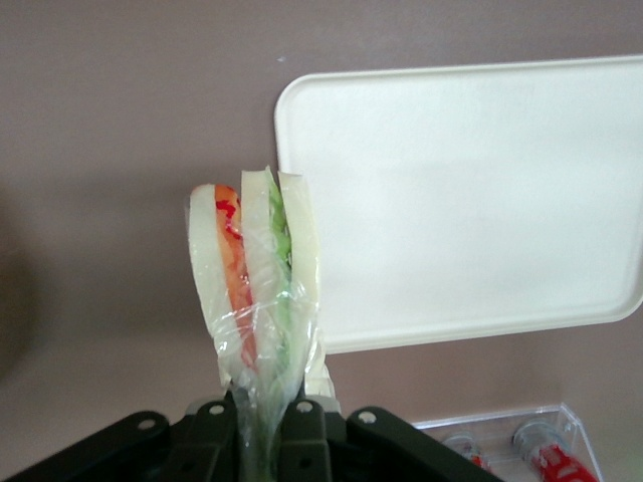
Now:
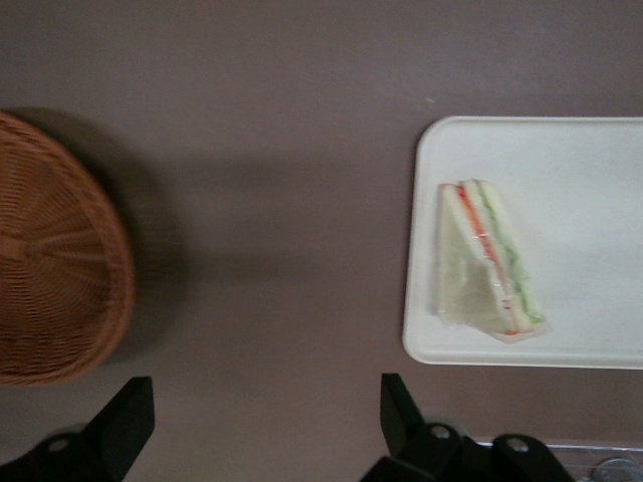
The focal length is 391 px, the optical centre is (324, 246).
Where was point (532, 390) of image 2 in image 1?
[443, 366]
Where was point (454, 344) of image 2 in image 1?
[354, 329]
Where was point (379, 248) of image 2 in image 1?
hidden
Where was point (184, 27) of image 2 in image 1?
out of view
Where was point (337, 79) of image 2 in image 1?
[170, 41]
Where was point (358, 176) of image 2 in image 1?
[215, 152]
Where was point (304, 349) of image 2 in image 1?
[190, 356]
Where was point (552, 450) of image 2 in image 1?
[471, 424]
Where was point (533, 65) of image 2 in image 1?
[388, 13]
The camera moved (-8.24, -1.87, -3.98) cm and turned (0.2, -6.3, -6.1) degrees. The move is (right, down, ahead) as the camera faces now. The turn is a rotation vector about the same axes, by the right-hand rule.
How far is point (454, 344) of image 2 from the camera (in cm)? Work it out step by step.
In image 1: (354, 329)
Lens distortion: small
Corrected for the turn = (354, 329) rotated by (-0.2, 6.3, 6.1) degrees = (388, 337)
Shift in x = 388 - 454 = -66 px
Pixels from centre = 388 - 324 = 64 px
Depth = (focal length · move right - pixels from centre · move ahead) / shift = (391 · (-8.24) - 64 · (-3.98)) / (-66) = (-3221.84 - (-254.72)) / (-66) = -2967.12 / (-66) = 45.0 cm
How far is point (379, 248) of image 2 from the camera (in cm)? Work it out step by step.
In image 1: hidden, so can't triangulate
Estimated depth ≈ 41.2 cm
